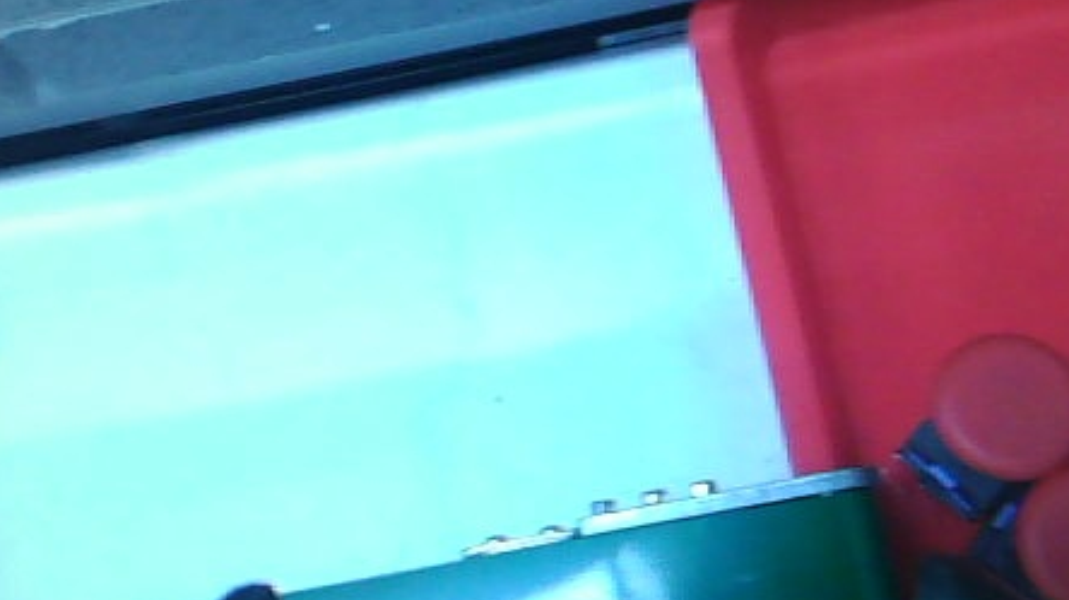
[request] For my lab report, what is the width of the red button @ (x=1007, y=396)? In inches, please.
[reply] 1.4in
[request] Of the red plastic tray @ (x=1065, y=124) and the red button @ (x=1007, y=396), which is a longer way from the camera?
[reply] the red plastic tray
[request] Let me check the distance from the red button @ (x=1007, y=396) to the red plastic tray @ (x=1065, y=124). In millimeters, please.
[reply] 136mm
